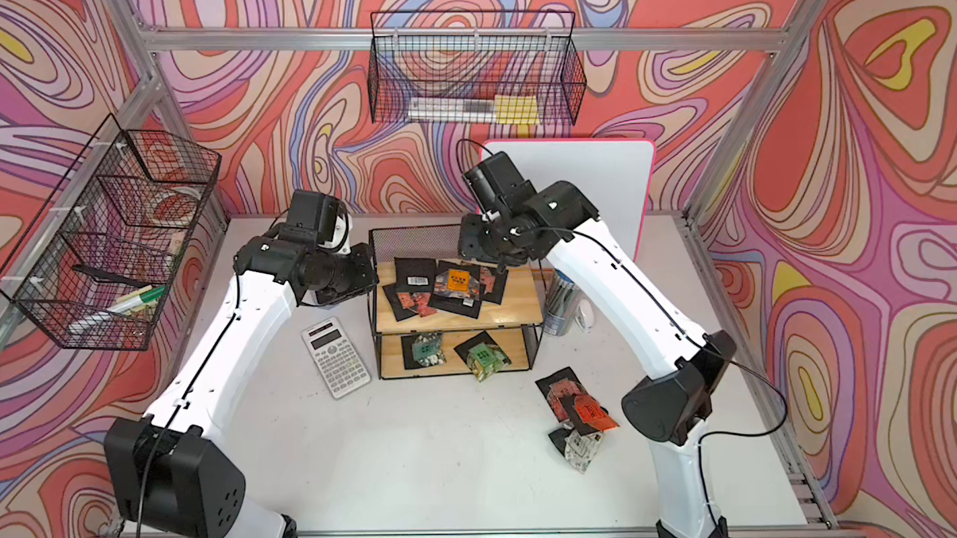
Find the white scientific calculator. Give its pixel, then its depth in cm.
(333, 354), 97.1 cm
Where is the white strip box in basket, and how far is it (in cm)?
(422, 112), 83.6 cm
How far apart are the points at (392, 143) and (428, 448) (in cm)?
65.0
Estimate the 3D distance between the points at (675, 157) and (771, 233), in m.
0.273
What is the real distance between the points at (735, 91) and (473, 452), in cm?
89.4
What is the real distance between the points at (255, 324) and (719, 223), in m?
1.096
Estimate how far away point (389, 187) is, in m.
1.210
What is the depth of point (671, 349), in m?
0.507
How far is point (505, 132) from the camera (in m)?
1.098
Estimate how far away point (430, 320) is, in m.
0.838
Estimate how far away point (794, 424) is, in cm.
93.4
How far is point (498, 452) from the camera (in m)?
0.862
